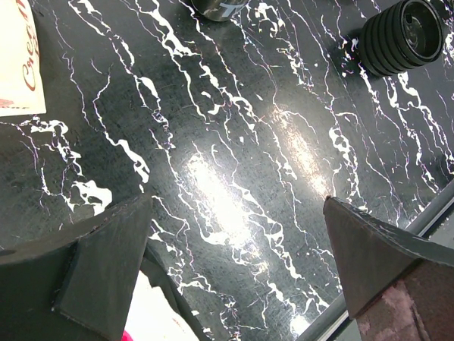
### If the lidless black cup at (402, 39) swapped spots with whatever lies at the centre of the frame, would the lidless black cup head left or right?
left

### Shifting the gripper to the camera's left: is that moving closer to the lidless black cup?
no

